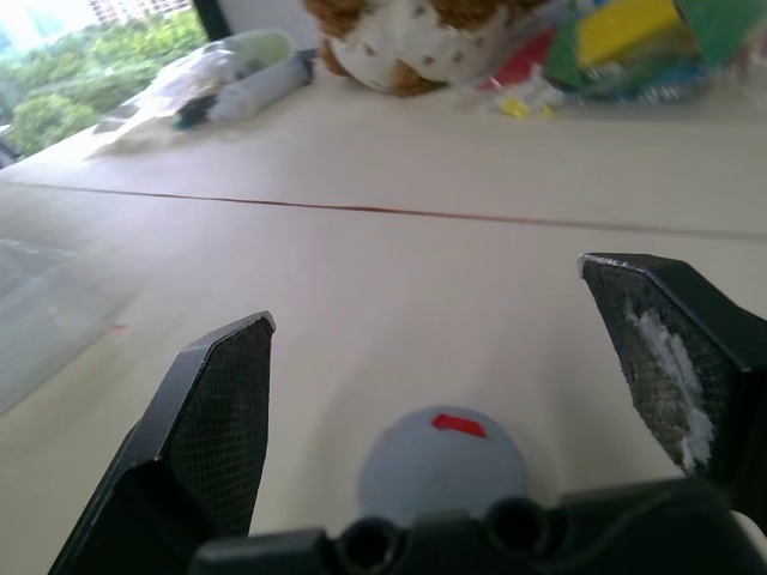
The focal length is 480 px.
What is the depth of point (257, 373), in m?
0.09
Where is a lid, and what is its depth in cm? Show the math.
Position in the image: (442, 460)
Edge pixels: (359, 473), (520, 453)
Span in pixels = √((520 - 359)² + (473 - 453)²) = 162 px
Physical span ≈ 4.0 cm
Depth = focal length × physical span / span in pixels = 480 × 4.0 / 162 = 11.9 cm
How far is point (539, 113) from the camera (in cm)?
32.7
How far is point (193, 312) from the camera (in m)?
0.23
